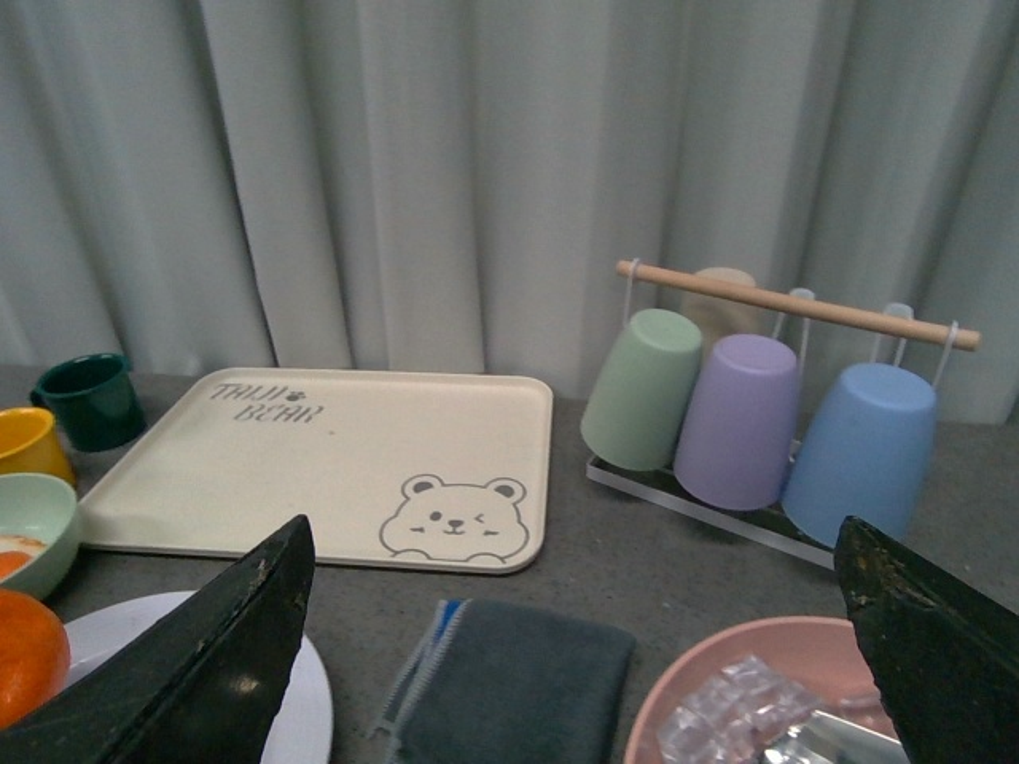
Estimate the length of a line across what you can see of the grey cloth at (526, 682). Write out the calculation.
Physical span: about 13.6 cm
Opposite edges: (397, 682), (623, 682)
Span in the image = 623 - 397 = 226 px
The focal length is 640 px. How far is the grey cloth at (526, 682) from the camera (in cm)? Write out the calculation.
Depth = focal length * physical span / span in the image = 640 * 13.6 / 226 = 38.5 cm
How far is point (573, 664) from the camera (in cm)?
37.8
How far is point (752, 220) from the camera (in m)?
0.564
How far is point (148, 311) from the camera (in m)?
0.707
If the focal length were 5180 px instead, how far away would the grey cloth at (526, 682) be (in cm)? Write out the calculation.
Depth = focal length * physical span / span in the image = 5180 * 13.6 / 226 = 311.7 cm
